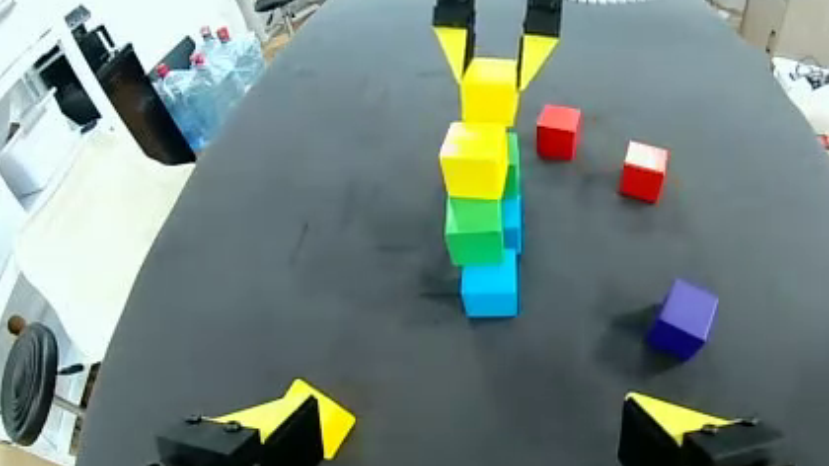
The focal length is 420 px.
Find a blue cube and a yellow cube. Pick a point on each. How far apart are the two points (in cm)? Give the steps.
Blue cube: pixel (486, 287), depth ≈ 22.8 cm
Yellow cube: pixel (474, 149), depth ≈ 20.8 cm
Gap across the image ≈ 7.2 cm
Depth gap = 22.8 - 20.8 = 2.0 cm
Straight-line distance = √(gap across the image² + depth gap²) = √(7.2² + 2.0²) = 7.5 cm
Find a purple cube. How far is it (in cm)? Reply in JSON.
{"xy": [679, 332], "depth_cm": 20.1}
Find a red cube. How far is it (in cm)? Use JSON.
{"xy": [557, 121], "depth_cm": 30.8}
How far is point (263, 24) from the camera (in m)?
2.285
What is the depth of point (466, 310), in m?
0.243
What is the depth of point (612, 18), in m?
0.482
